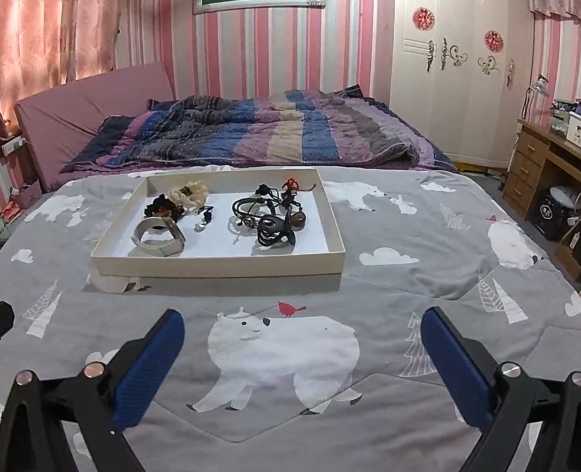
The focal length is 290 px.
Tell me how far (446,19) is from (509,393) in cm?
280.9

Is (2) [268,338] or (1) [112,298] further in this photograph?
(1) [112,298]

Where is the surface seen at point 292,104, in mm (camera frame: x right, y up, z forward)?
(11, 1007, 2060)

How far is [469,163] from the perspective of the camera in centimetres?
246.6

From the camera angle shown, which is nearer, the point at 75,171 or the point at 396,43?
the point at 75,171

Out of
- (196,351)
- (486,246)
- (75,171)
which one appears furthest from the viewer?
(75,171)

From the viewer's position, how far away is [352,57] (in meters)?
2.495

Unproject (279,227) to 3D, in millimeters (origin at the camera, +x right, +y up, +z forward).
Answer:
(-14, 11, 383)

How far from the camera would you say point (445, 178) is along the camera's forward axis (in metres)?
0.572

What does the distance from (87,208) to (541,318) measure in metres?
0.777

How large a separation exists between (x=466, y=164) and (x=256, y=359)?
298.1 cm

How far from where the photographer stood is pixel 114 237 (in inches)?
14.81

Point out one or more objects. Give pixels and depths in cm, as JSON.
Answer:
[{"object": "grey quilt", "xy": [393, 338], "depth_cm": 26.9}, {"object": "striped blanket", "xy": [254, 128], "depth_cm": 155.7}]

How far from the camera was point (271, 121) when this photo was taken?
5.653ft

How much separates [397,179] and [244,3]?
9.198 feet

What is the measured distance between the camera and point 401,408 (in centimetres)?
20.7

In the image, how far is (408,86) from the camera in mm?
2107

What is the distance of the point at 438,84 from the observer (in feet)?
6.761
